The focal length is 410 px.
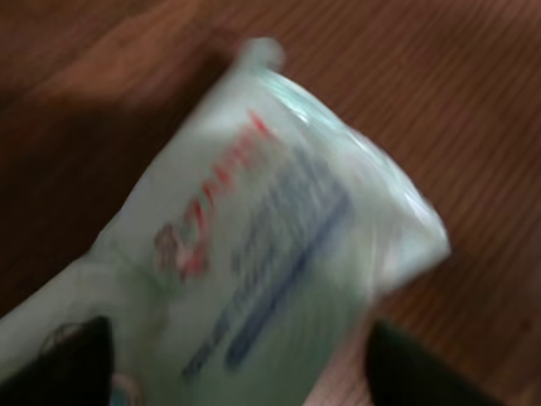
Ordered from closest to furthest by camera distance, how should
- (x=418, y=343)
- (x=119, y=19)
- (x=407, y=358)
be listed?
(x=407, y=358) → (x=119, y=19) → (x=418, y=343)

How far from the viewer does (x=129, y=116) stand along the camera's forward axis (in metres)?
0.118

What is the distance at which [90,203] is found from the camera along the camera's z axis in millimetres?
113

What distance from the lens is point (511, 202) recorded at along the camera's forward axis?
0.536ft

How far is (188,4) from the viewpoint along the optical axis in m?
0.126

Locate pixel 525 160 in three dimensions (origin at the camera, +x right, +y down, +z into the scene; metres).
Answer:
(0.099, -0.017, 0.167)

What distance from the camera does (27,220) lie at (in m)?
0.107

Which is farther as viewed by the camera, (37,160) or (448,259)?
(448,259)

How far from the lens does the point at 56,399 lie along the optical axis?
0.067 metres

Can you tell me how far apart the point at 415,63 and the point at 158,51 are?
9.3 cm

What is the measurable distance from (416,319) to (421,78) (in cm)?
8.6

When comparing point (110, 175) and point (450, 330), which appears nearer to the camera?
point (110, 175)

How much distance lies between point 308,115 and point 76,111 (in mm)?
66

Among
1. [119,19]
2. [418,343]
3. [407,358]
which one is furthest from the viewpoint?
[418,343]

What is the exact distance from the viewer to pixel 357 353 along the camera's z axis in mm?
138

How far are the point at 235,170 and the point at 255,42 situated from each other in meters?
0.056

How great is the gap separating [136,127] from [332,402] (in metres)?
0.106

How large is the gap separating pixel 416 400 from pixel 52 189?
0.330 feet

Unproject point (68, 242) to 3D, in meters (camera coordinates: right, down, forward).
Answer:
(-0.056, 0.011, 0.110)

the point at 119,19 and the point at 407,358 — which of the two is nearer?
the point at 407,358

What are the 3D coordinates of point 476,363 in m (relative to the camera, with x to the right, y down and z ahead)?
(0.073, 0.057, 0.153)

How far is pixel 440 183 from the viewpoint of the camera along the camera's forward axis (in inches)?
6.03

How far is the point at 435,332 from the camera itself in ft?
0.487
